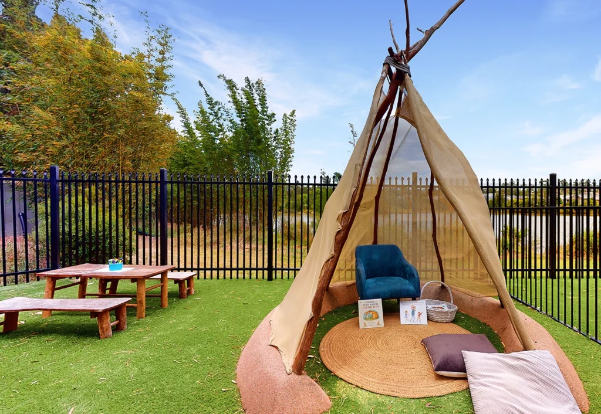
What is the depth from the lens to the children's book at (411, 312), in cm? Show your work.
Edges: (399, 312), (426, 312)
Actual span across the view ~ 30.9 cm
Span in the image = 426 - 399 = 27 px
Focal length ~ 270 px
Distance = focal length * actual span / span in the image = 270 * 30.9 / 27 = 309.0 cm
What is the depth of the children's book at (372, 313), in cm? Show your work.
Edges: (370, 299), (370, 328)
Actual span across the view ~ 32.4 cm
Span in the image = 328 - 299 = 29 px
Distance = focal length * actual span / span in the image = 270 * 32.4 / 29 = 301.7 cm
